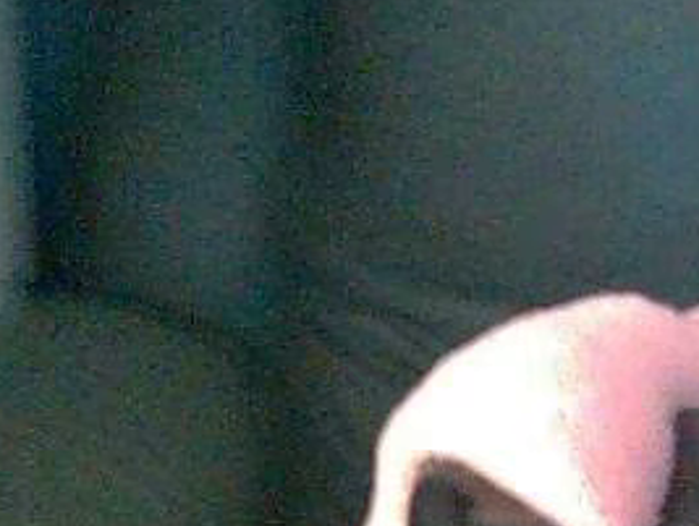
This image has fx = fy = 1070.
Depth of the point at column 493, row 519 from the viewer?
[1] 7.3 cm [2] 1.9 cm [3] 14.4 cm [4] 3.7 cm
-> 1
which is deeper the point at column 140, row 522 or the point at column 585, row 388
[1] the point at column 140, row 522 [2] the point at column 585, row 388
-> 1
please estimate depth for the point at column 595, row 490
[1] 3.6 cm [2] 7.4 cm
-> 2
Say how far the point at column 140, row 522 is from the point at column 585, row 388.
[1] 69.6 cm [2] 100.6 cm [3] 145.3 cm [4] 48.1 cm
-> 4
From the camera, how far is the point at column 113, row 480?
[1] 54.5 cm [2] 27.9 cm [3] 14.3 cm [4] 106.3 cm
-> 1
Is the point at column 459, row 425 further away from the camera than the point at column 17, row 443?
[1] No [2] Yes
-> 1
